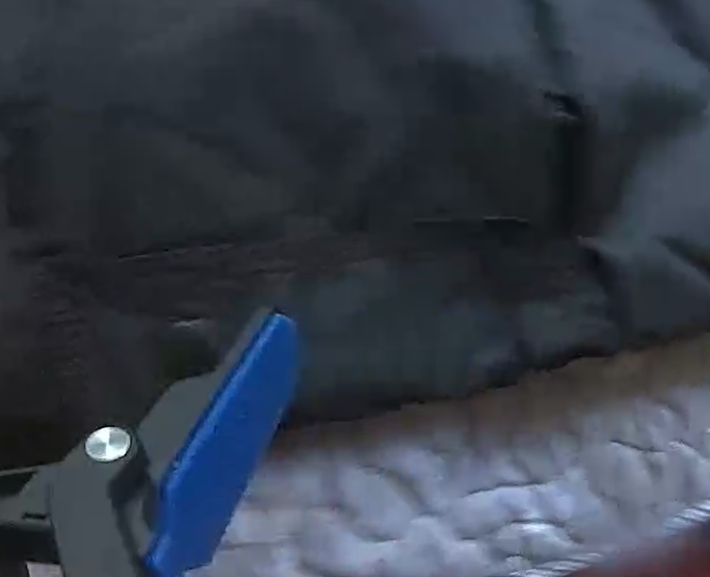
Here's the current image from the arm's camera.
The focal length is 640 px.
<question>What is the depth value of the grey quilted cover @ 477,495 in inches? Answer in JSON.</question>
<answer>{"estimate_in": 7.5}</answer>
<question>Please tell me the depth of point 309,221 as seen from the camera. Answer in inches. Answer in JSON.</question>
<answer>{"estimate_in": 6.3}</answer>
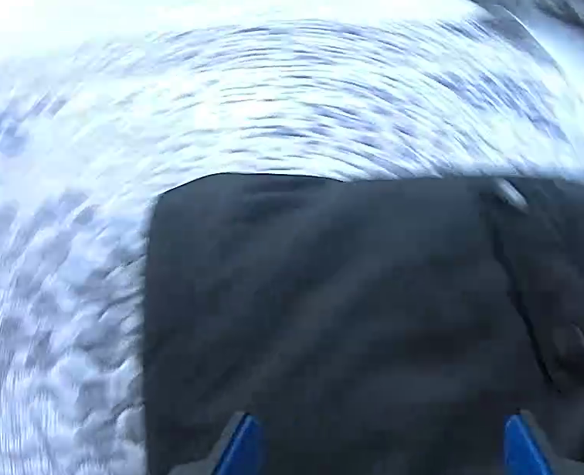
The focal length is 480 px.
<question>What is the depth value of point 140,262 in inches? Answer in JSON.</question>
<answer>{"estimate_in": 11.6}</answer>
<question>Please tell me the depth of the black pants @ 381,353 as seen from the camera. Answer in inches. Answer in JSON.</question>
<answer>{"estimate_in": 7.1}</answer>
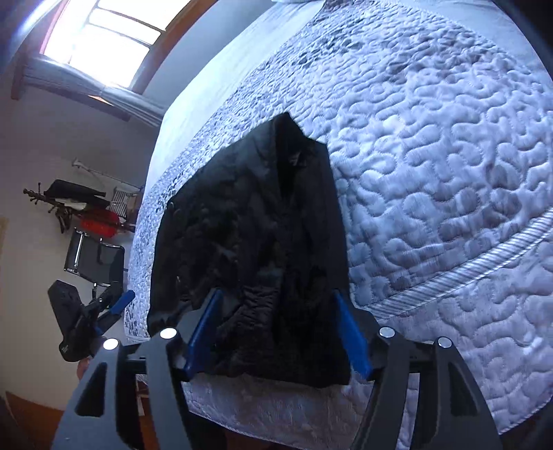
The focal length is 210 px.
<question>What is the depth value of point 138,335 in inches? Answer in JSON.</question>
<answer>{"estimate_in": 21.5}</answer>
<question>Please tell me the depth of point 392,146 as seen from the camera. Answer in inches. Answer in JSON.</question>
<answer>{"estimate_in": 6.7}</answer>
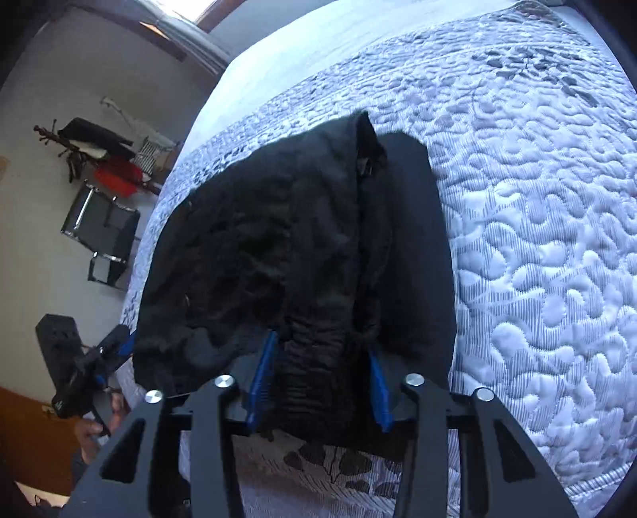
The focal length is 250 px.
<question>What is the depth value of point 122,240 in inches? Answer in JSON.</question>
<answer>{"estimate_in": 52.0}</answer>
<question>Please tell me the depth of point 337,186 as seen from the camera. Answer in inches. Answer in JSON.</question>
<answer>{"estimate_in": 4.4}</answer>
